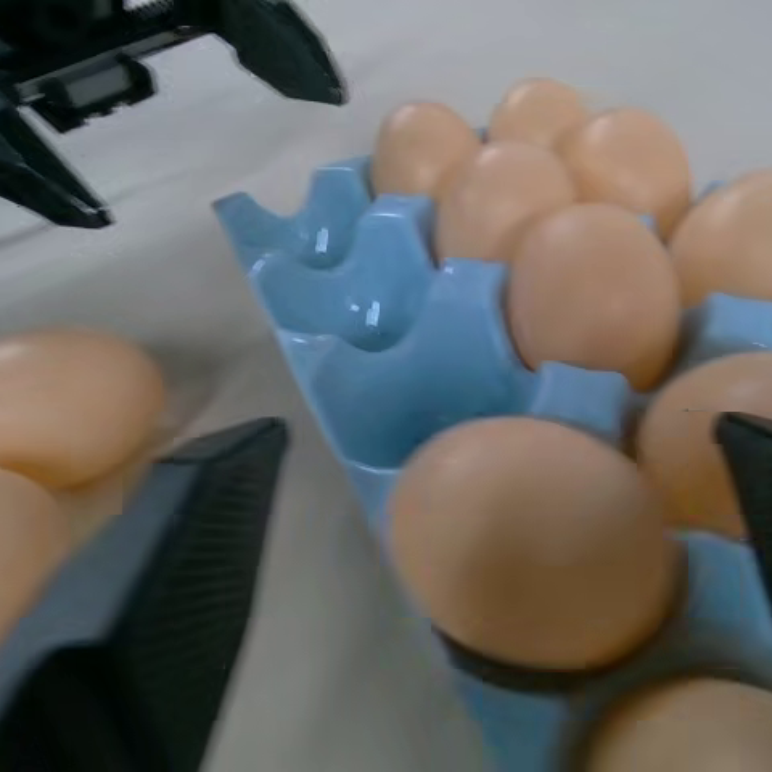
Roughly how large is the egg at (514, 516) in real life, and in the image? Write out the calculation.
Actual size: about 4.4 cm
Endpoints: (467, 423), (592, 666)
Size in pixels = sqrt((592 - 467)^2 + (666 - 423)^2) = 273 px
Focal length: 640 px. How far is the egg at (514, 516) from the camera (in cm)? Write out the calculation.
Depth = focal length * actual size / size in pixels = 640 * 4.4 / 273 = 10.3 cm
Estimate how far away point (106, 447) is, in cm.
14.8
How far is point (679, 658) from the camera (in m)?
0.10
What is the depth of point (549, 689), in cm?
9.6
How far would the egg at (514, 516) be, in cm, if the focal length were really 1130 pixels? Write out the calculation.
Depth = focal length * actual size / size in pixels = 1130 * 4.4 / 273 = 18.2 cm
